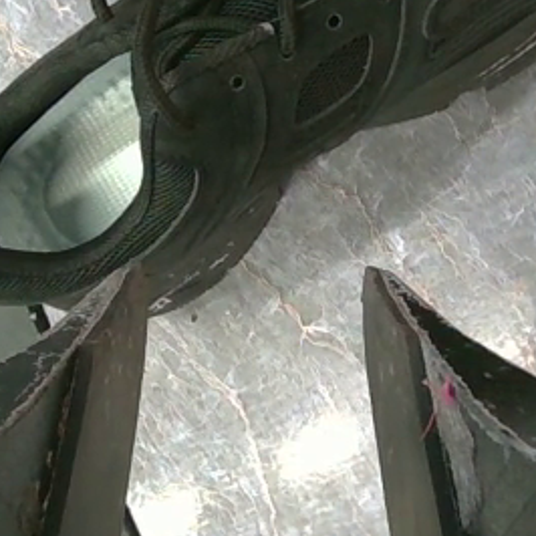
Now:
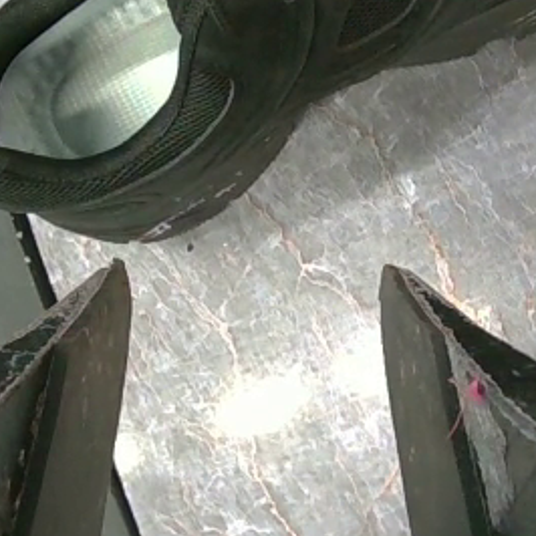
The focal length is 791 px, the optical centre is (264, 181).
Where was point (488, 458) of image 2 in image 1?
on the gripper
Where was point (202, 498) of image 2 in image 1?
out of view
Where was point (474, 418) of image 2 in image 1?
on the gripper
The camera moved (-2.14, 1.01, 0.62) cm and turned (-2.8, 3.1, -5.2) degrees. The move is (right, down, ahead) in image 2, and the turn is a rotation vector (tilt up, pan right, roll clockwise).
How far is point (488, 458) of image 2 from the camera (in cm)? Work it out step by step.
Match in image 1: it moves with the camera, so can't triangulate
Depth: about 8.0 cm
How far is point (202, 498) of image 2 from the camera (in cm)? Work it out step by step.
Match in image 1: out of view, so can't triangulate
Depth: about 32.9 cm
